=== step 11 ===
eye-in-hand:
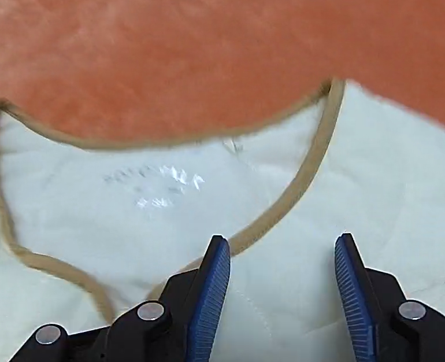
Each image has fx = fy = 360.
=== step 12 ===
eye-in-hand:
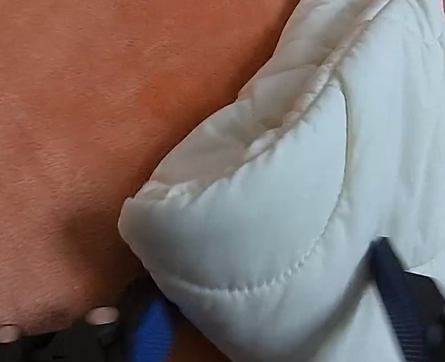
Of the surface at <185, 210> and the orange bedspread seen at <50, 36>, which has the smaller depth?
the surface at <185, 210>
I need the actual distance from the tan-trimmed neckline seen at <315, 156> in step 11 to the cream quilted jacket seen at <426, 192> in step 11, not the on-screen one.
5.3 centimeters
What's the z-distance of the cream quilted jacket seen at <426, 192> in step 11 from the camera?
13.6 centimeters
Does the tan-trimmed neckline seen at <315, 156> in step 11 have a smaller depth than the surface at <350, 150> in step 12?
no
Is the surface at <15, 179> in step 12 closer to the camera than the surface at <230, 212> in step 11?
yes
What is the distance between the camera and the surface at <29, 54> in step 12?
10.3 centimeters
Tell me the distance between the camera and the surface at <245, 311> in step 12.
9.8 centimeters
